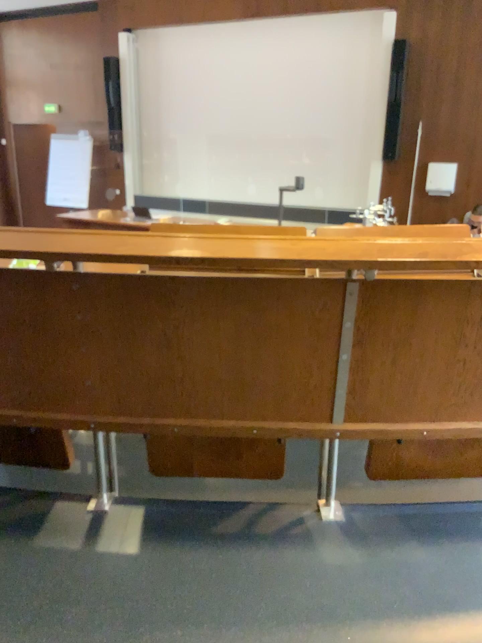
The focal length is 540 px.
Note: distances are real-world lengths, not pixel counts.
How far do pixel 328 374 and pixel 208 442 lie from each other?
1.47 ft

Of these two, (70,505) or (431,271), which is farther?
(70,505)

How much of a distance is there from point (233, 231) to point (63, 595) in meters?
0.91

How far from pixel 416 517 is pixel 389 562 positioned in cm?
21

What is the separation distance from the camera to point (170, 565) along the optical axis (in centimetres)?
131

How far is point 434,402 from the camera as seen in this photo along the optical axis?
4.66 ft

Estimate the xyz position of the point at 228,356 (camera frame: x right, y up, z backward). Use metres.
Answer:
(-0.03, -0.11, -1.36)

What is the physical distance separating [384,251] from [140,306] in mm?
586

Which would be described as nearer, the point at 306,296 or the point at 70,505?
the point at 306,296

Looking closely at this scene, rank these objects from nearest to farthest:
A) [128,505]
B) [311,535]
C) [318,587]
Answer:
[318,587] < [311,535] < [128,505]

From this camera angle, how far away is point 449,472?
1750mm

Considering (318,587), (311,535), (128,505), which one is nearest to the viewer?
(318,587)

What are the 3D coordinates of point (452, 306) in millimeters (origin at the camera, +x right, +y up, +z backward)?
(514, 19, -1312)

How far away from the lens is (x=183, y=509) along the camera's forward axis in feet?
4.95

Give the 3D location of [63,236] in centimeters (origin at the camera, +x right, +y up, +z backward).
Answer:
(-38, 17, -115)

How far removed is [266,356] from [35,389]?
24.7 inches

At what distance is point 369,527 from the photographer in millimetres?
1451

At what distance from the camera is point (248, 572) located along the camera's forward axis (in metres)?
1.30

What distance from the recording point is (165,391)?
141 cm

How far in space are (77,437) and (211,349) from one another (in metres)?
1.02

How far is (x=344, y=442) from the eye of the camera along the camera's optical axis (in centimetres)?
204

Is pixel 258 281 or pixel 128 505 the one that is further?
pixel 128 505

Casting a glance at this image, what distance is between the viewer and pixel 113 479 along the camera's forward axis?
1843 millimetres
